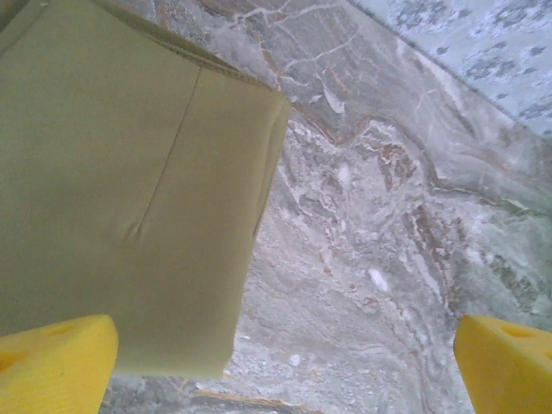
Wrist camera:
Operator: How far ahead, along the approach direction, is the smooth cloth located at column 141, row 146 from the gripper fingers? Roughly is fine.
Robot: Approximately 115mm.
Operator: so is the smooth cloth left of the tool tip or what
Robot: Yes.
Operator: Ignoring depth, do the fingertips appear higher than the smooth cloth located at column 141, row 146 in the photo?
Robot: No.
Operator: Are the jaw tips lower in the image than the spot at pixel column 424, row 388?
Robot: No.
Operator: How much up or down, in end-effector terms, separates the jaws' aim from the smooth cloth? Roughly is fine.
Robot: Up: 21mm.
